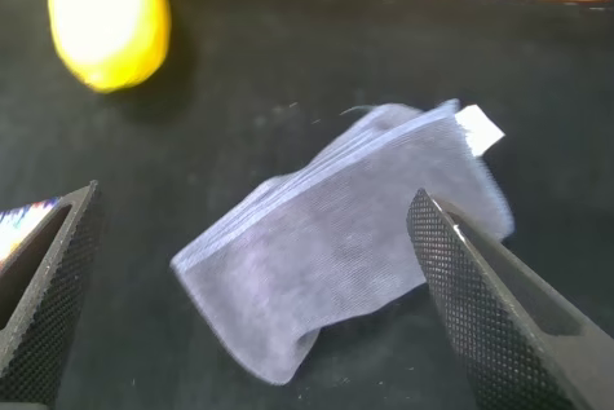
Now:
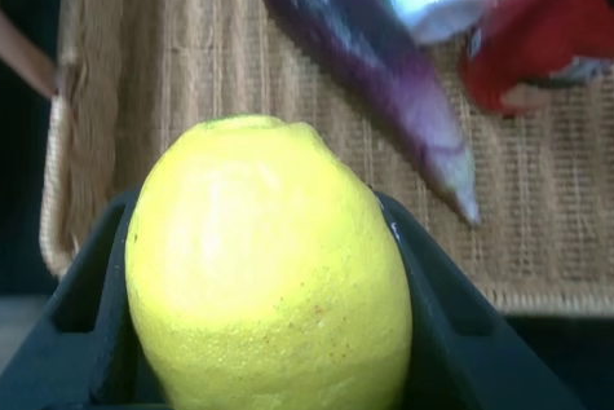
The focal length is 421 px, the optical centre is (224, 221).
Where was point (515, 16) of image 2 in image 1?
out of view
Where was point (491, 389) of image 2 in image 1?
on the gripper
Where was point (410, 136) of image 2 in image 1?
out of view
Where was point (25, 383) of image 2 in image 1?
on the gripper
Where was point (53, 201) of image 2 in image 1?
out of view
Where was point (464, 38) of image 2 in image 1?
out of view
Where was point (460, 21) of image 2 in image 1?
out of view
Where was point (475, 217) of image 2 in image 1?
out of view
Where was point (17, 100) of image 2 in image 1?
out of view
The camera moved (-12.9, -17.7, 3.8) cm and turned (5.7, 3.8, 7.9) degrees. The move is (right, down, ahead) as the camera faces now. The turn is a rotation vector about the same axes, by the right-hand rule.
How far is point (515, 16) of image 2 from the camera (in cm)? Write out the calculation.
In image 1: out of view, so can't triangulate
Depth ≈ 18.9 cm
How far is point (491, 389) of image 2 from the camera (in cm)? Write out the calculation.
In image 1: it moves with the camera, so can't triangulate
Depth ≈ 7.5 cm
